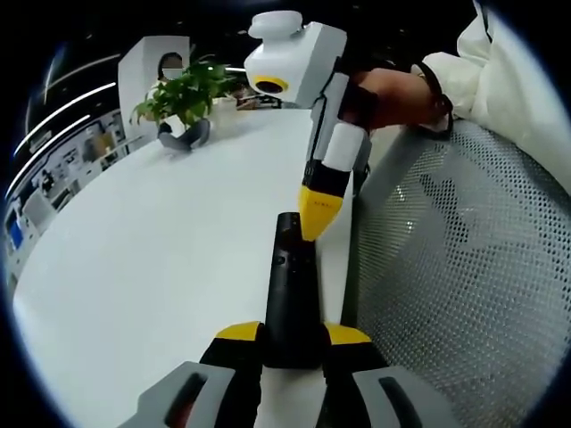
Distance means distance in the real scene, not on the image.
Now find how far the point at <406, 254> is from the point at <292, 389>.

~13.4 cm

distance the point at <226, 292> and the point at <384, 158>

~23.0 cm

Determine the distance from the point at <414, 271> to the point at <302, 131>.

~56.2 cm

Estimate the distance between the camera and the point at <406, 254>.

~13.7 cm

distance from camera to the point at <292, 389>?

~9.1 cm

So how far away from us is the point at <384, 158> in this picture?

~20.6 cm

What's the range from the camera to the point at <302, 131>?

~55.7 cm

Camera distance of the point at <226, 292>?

~14.9 cm

